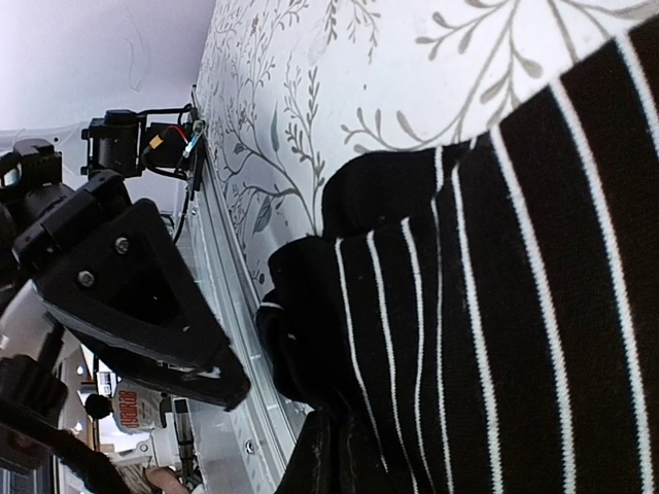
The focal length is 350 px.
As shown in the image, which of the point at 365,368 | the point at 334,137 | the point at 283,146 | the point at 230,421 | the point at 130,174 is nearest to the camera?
the point at 365,368

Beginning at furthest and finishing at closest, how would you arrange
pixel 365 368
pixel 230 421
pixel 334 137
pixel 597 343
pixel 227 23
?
pixel 227 23 > pixel 230 421 > pixel 334 137 > pixel 365 368 > pixel 597 343

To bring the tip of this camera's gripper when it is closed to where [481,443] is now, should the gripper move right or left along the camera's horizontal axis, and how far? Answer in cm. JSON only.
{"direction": "right", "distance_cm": 2.7}

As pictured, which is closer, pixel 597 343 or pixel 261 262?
pixel 597 343

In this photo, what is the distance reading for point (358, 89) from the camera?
0.106 meters

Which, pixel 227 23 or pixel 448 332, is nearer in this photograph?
pixel 448 332

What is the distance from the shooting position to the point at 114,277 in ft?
0.410

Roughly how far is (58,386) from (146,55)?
61.6cm

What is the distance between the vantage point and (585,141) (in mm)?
40

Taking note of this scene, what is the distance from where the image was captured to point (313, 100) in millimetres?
134

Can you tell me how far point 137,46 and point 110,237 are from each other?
1.909 feet

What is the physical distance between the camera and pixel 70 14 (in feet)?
1.344

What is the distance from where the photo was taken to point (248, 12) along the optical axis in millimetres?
251

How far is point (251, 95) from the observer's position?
0.706 feet

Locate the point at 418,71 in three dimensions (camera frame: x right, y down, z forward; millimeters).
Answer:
(23, -45, 81)

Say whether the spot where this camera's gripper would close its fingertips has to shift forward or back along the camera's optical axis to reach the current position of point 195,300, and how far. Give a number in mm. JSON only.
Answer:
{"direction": "forward", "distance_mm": 28}

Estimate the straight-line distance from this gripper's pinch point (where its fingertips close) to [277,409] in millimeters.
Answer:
83

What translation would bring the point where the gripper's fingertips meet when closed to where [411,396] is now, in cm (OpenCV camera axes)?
(1.7, -1.7, -1.9)

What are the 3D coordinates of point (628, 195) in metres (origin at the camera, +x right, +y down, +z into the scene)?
(0.040, -0.007, 0.035)

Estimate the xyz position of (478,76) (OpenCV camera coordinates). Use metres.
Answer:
(0.032, -0.036, 0.065)

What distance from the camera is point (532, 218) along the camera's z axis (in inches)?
1.89

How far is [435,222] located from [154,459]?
102.8 centimetres

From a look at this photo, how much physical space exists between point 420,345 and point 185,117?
1.579 ft

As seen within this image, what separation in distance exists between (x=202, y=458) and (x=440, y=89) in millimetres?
605

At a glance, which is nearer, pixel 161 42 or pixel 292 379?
pixel 292 379

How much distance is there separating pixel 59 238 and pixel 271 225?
0.332ft

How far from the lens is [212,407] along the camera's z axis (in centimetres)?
32.9
